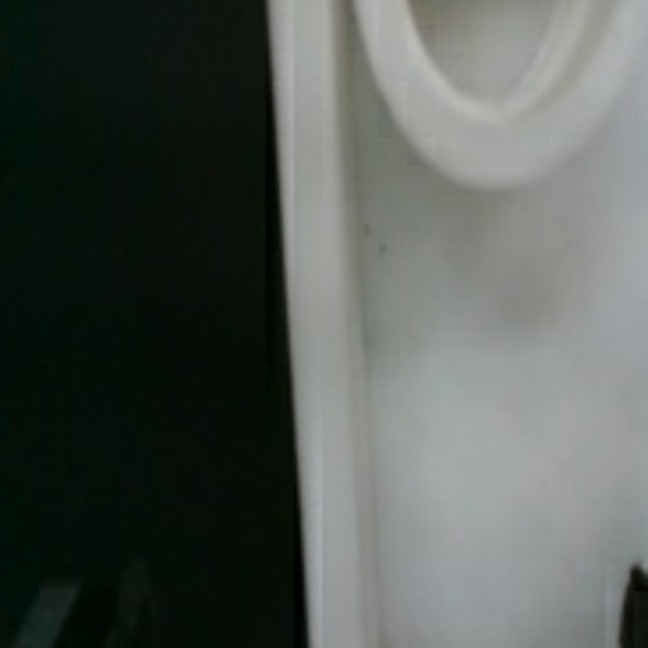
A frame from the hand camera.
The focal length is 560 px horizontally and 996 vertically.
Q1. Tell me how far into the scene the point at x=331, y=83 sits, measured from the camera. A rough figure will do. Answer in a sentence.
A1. In camera coordinates, the point at x=331, y=83 has a depth of 6 cm.

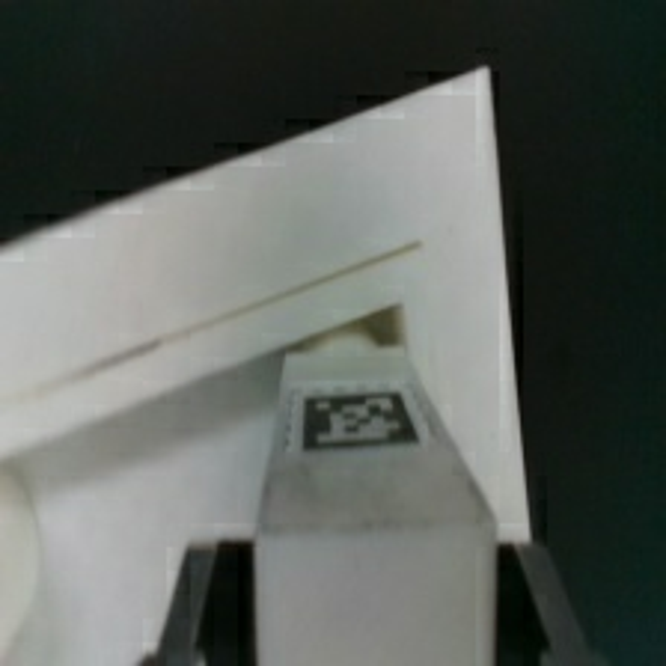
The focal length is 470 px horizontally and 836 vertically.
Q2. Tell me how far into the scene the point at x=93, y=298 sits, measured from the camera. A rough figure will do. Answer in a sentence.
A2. In camera coordinates, the point at x=93, y=298 has a depth of 12 cm.

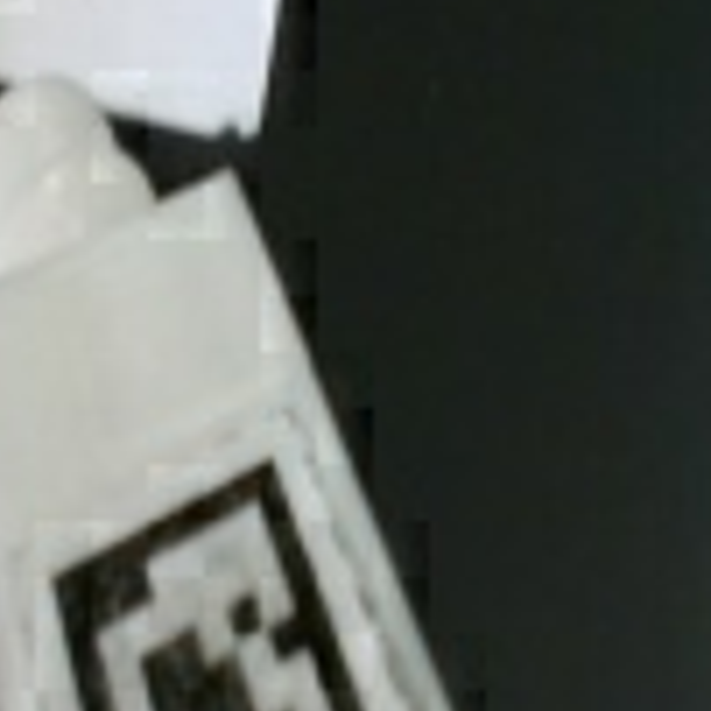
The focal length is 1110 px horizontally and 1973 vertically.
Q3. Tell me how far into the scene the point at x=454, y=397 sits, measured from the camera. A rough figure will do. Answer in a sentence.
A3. In camera coordinates, the point at x=454, y=397 has a depth of 19 cm.

